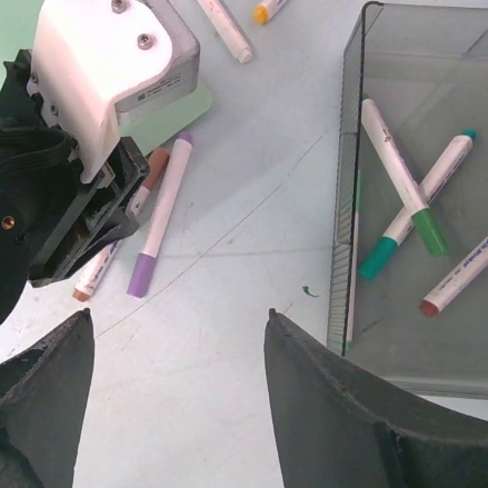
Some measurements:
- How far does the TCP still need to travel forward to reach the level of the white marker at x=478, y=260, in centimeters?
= 11.7
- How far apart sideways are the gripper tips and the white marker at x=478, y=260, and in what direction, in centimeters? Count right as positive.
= 19.4
